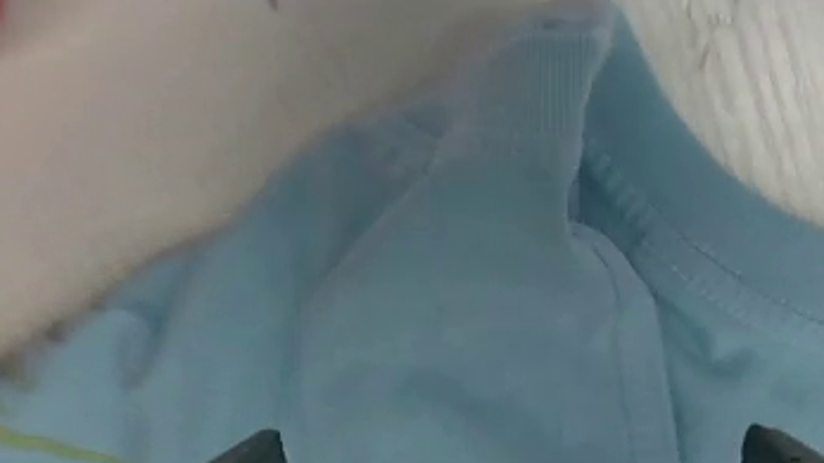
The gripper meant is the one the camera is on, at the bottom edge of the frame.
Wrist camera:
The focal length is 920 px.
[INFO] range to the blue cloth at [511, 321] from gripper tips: 9 centimeters.
